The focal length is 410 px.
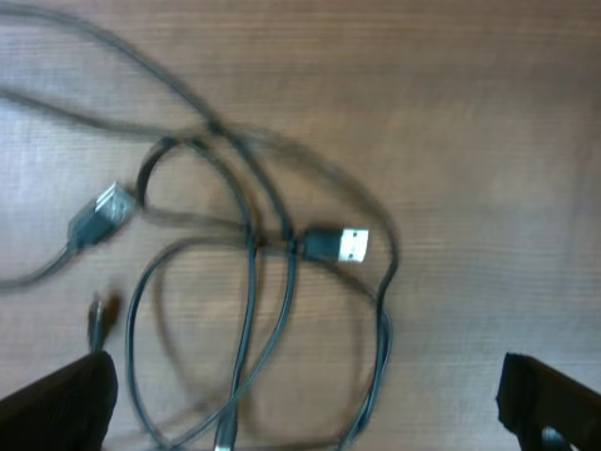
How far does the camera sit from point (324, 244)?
0.630 ft

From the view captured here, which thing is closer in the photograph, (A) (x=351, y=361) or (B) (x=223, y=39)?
(B) (x=223, y=39)

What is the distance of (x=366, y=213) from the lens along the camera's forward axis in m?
0.190

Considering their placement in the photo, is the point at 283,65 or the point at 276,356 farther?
the point at 276,356

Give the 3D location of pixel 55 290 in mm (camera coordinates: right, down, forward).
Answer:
(-117, 31, 196)

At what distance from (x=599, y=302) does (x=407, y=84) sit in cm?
14.7

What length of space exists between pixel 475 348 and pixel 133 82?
20.7 cm

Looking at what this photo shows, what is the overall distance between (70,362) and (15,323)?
0.104 ft

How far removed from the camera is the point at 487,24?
0.176 meters

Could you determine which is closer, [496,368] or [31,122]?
[31,122]

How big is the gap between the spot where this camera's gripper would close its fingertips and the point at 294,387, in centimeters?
12.1

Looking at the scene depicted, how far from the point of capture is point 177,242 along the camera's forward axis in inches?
7.58

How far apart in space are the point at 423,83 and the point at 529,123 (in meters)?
0.053

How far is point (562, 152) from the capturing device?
0.186 m

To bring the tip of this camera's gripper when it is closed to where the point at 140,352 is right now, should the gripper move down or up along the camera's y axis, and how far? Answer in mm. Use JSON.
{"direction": "down", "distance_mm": 28}

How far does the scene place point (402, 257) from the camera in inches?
7.65

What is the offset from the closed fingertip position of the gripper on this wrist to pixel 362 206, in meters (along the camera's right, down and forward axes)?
(0.026, -0.044, 0.095)

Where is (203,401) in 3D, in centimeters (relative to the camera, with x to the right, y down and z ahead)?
(-4.9, 8.9, 20.7)

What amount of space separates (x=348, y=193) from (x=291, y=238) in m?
0.034

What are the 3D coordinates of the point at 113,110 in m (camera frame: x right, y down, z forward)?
(-0.083, -0.051, 0.182)

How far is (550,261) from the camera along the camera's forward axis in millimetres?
195

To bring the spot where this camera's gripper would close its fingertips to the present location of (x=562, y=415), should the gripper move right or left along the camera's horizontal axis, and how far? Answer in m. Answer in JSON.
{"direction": "right", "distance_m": 0.046}

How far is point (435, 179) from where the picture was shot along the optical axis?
7.39 inches

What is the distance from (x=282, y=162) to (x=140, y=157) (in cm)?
6.4

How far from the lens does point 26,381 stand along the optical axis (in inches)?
8.06
